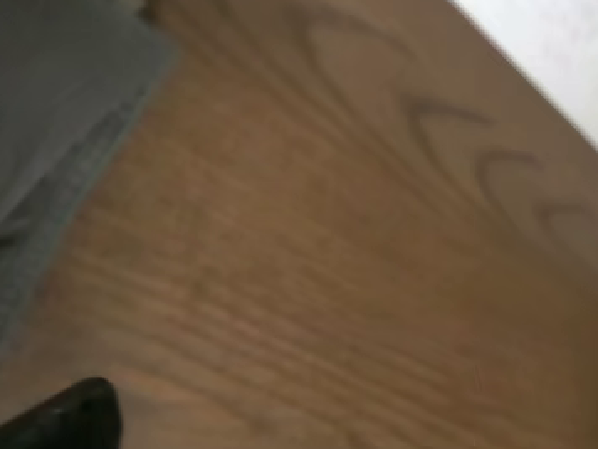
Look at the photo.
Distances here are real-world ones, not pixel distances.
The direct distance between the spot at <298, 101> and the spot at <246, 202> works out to 75 mm.
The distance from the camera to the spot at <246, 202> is 339 mm.
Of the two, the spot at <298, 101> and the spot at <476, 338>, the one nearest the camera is the spot at <298, 101>.
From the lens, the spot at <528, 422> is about 513 mm away.
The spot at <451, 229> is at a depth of 440 mm.
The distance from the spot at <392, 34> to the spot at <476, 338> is 264 mm.
